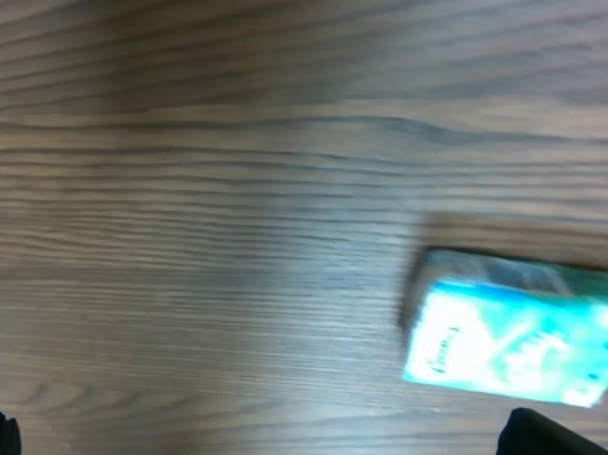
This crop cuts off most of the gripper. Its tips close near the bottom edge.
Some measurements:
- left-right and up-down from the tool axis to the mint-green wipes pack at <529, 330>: right: 10.5 centimeters; down: 2.4 centimeters
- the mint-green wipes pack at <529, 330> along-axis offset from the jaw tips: 7.3 centimeters
